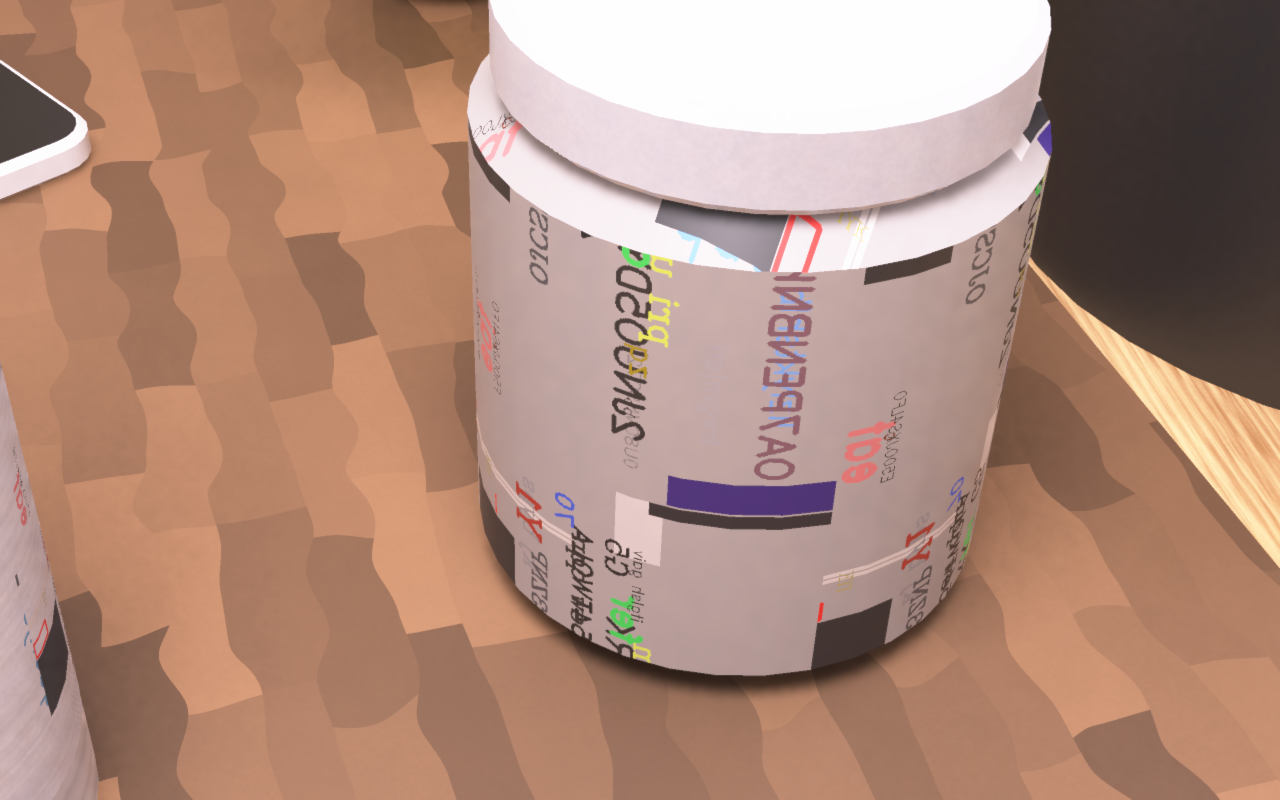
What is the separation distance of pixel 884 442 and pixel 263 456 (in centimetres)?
12.1

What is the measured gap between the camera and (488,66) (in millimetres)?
258

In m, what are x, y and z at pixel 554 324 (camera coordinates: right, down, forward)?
(-0.012, -0.010, 0.243)

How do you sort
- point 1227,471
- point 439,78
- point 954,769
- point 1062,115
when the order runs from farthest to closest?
point 439,78 → point 1062,115 → point 1227,471 → point 954,769

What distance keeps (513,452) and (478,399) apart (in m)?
0.017

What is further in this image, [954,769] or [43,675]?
[954,769]

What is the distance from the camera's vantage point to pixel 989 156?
23.2cm

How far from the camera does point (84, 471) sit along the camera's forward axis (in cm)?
31.1

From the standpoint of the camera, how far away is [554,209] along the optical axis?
0.764 ft

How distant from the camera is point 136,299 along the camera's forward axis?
35.0cm

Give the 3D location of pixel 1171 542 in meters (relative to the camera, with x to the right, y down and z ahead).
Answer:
(0.091, 0.024, 0.306)

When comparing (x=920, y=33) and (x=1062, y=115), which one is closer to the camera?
(x=920, y=33)

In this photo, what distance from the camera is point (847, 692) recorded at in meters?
0.278

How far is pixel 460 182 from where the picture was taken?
387 millimetres

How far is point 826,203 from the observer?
8.77 inches

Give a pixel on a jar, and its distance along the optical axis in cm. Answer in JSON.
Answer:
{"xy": [747, 310], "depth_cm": 22.8}

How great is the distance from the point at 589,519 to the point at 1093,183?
140 mm

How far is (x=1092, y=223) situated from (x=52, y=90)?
0.234 meters
